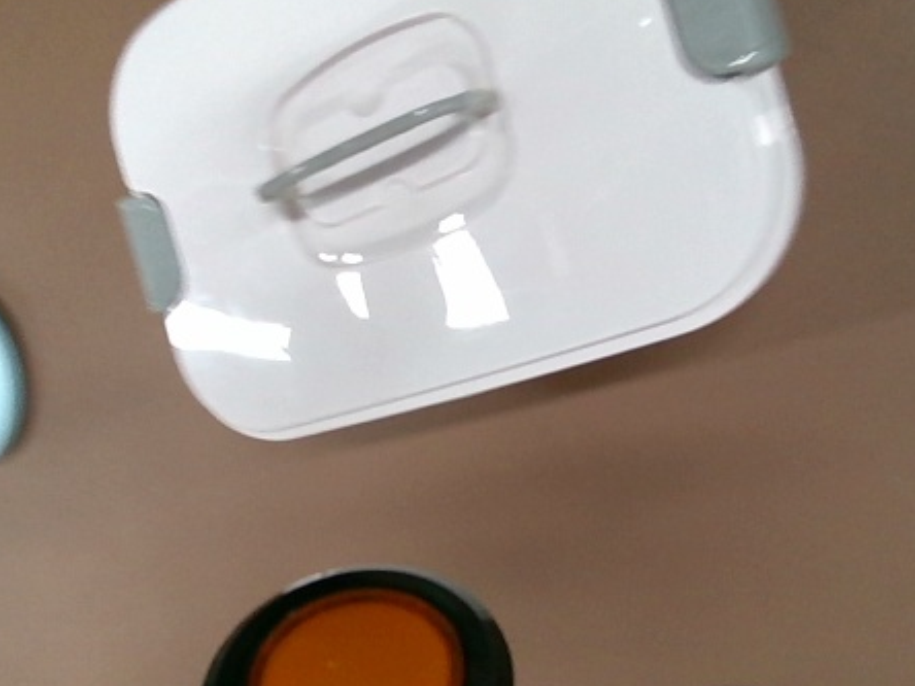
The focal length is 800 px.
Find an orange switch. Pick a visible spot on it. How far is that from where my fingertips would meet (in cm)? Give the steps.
Where the fingertips would meet: pixel (391, 658), depth ≈ 16.4 cm
Orange switch: pixel (357, 680), depth ≈ 9.8 cm
Forward = object depth - fingertip depth = 9.8 - 16.4 = -6.6 cm
Right of the fingertips ≈ 0.0 cm
Down from the fingertips ≈ -2.1 cm
Total distance = √(forward² + right² + down²) = √((-6.6)² + 0.0² + (-2.1)²) = 6.9 cm
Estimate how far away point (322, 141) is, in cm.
38.5
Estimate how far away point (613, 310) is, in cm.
33.1
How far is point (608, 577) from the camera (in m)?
0.51
